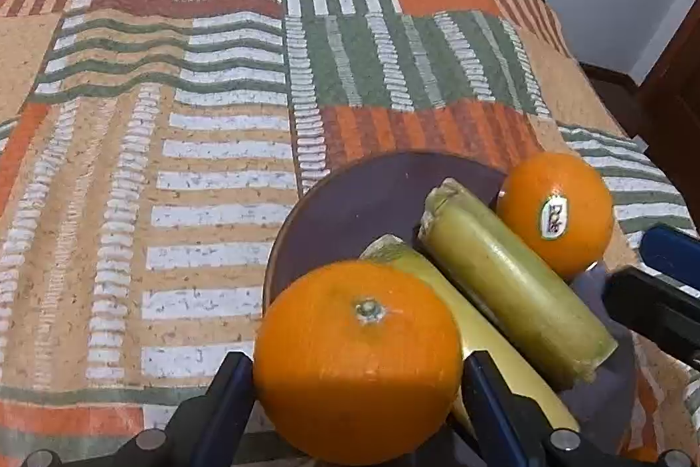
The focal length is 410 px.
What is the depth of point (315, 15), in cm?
30.8
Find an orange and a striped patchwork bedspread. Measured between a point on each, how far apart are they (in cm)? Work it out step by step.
Orange: at (358, 359), depth: about 9.4 cm
Striped patchwork bedspread: at (48, 268), depth: about 14.7 cm
Difference in the image plane: about 14.4 cm
Depth difference = 14.7 - 9.4 = 5.3 cm
Straight-line distance = sqrt(difference in the image plane^2 + depth difference^2) = sqrt(14.4^2 + 5.3^2) = 15.3 cm
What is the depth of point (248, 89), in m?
0.243
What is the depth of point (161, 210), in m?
0.180
